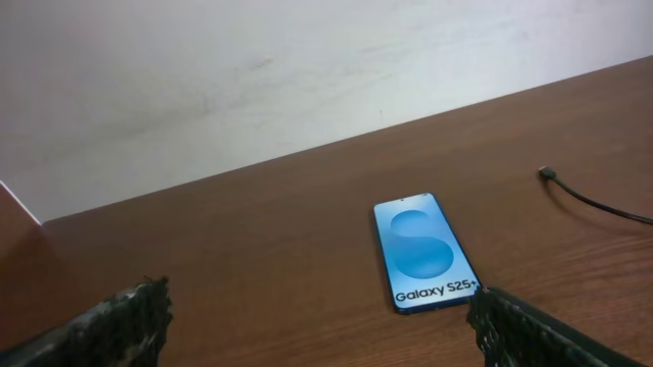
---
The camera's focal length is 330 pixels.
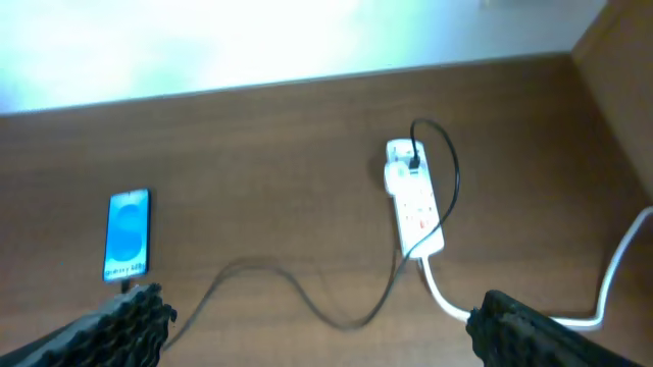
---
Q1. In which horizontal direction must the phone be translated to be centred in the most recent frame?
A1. Right

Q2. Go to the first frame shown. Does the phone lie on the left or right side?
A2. Right

